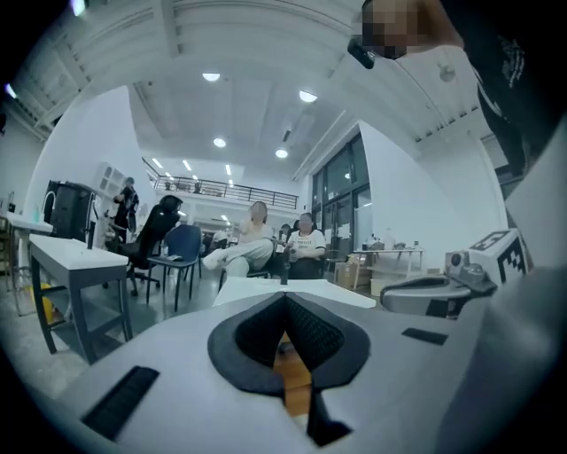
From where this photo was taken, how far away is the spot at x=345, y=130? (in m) 3.642
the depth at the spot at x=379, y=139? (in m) 2.450
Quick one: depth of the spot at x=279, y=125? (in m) 4.546
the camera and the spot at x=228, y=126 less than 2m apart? No
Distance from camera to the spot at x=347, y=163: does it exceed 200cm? Yes
